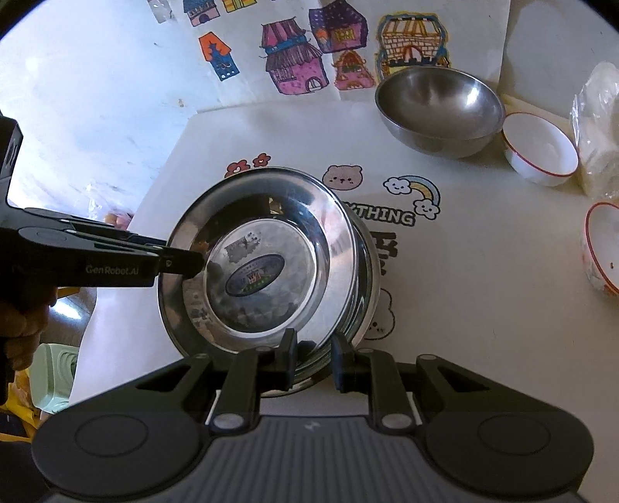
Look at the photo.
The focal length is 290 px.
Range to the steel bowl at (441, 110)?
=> It's about 23.7 cm away.
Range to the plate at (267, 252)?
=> It's about 19.3 cm away.
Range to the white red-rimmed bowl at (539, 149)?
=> It's about 21.7 cm away.
